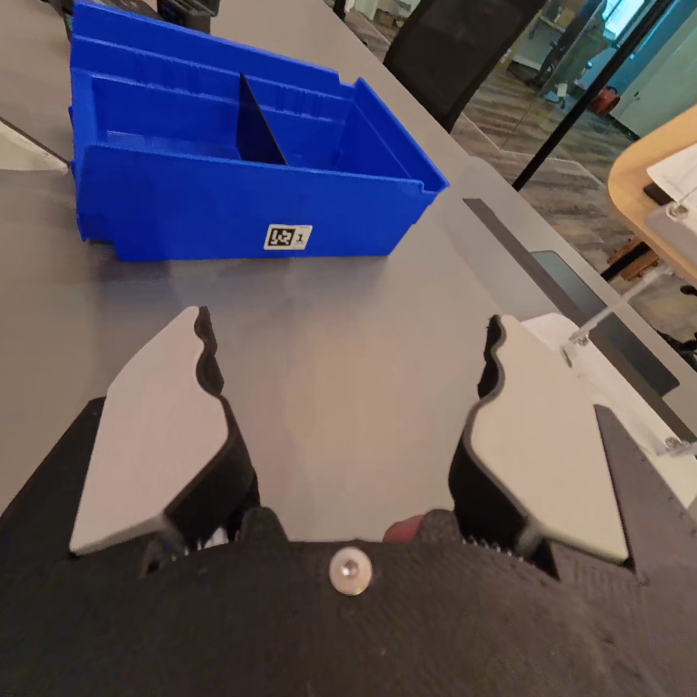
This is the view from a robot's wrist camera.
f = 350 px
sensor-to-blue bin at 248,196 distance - 25 cm.
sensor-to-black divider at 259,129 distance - 33 cm.
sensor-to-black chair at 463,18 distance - 98 cm.
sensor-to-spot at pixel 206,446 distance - 7 cm.
